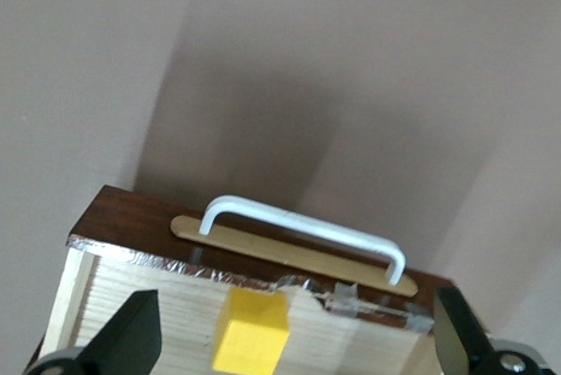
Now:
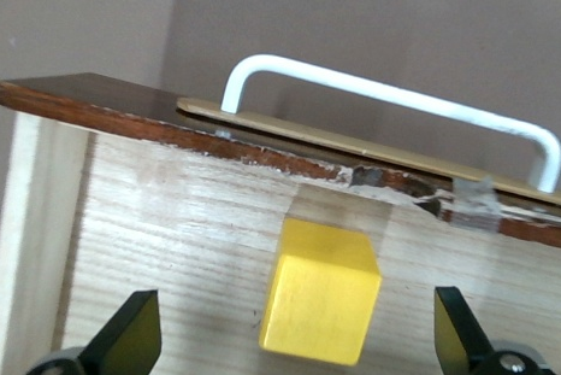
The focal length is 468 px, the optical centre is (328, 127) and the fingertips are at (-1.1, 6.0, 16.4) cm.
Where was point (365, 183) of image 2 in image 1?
[283, 285]
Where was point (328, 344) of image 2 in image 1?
[253, 368]
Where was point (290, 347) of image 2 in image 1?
[231, 369]
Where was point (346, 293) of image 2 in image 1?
[267, 341]
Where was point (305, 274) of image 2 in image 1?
[242, 331]
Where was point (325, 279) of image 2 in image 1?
[255, 333]
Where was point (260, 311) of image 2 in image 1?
[210, 337]
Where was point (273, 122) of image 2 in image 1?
[231, 241]
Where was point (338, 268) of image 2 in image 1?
[263, 327]
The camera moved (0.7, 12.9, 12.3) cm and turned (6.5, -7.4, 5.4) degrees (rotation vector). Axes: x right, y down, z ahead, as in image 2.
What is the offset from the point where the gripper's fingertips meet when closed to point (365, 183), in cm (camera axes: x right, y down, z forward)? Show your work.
Same point in image 1: (283, 285)
Lens distortion: small
With the camera's turn undone = (283, 285) rotated by (-6.5, 7.4, -5.4) degrees = (361, 347)
Parallax in y = 347 − 183 = 164 px
Pixels from centre = 347 − 127 = 220 px
Depth = (focal length × move down − pixels from centre × move ahead) / parallax = (468 × 12.9 − 220 × 12.3) / 164 = (6037.2 − 2706) / 164 = 3331.2 / 164 = 20.3 cm
Right of the camera = (x − centre x) × depth / focal length = (365 − 328) × 20.3 / 468 = 1.6 cm
Down from the camera = (y − centre y) × depth / focal length = (183 − 127) × 20.3 / 468 = 2.4 cm
Offset = (right, down, depth) − fingertips = (1.6, 2.4, 20.3) − (-1.1, 6.0, 16.4) = (2.7, -3.6, 3.9) cm
Is that point where the fingertips would close? no
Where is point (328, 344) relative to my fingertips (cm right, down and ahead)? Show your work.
Same point in image 1: (253, 368)
Lens distortion: small
With the camera's turn undone = (253, 368) rotated by (-6.5, 7.4, -5.4) degrees = (338, 440)
Parallax in y = 440 − 344 = 96 px
Pixels from centre = 440 − 127 = 313 px
Depth = (focal length × move down − pixels from centre × move ahead) / parallax = (468 × 12.9 − 313 × 12.3) / 96 = (6037.2 − 3849.9) / 96 = 2187.3 / 96 = 22.8 cm
Right of the camera = (x − centre x) × depth / focal length = (328 − 328) × 22.8 / 468 = 0.0 cm
Down from the camera = (y − centre y) × depth / focal length = (344 − 127) × 22.8 / 468 = 10.6 cm
Offset = (right, down, depth) − fingertips = (0.0, 10.6, 22.8) − (-1.1, 6.0, 16.4) = (1.1, 4.6, 6.4) cm
Is that point where the fingertips would close? no
